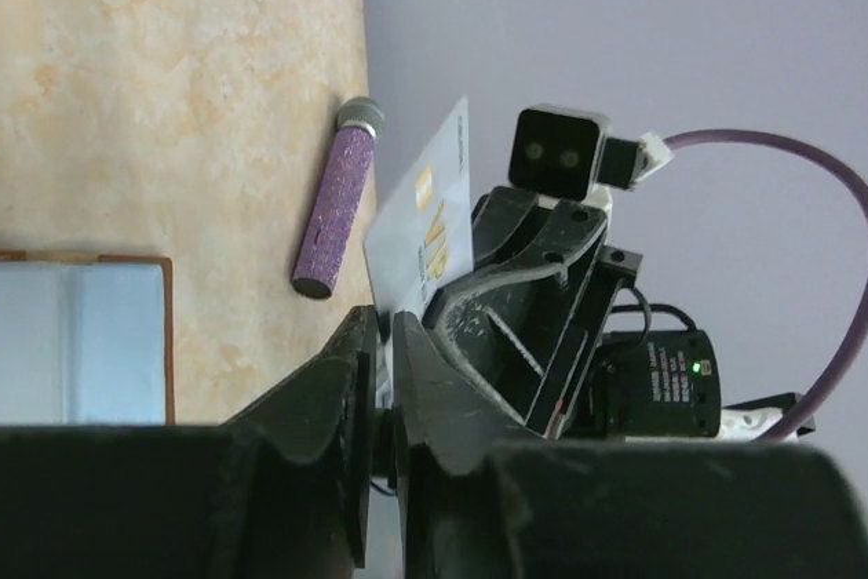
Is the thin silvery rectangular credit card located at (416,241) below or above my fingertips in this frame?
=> above
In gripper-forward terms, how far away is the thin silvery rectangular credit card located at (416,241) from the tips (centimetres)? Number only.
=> 1.9
